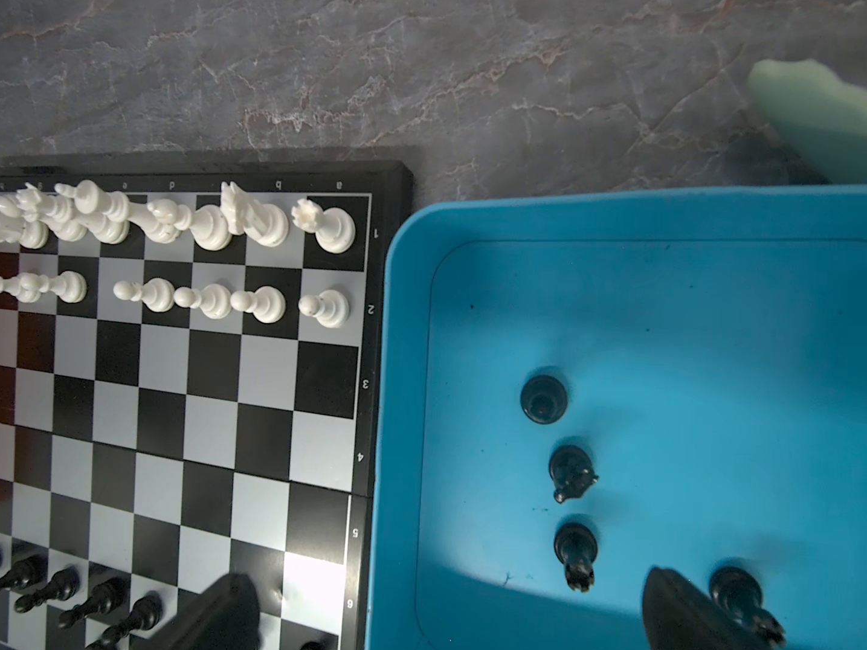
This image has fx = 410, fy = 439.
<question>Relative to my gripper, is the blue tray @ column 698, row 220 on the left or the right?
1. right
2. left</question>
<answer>1. right</answer>
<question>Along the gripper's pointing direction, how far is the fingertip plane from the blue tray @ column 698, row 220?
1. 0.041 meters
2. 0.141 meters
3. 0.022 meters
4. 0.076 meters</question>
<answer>4. 0.076 meters</answer>
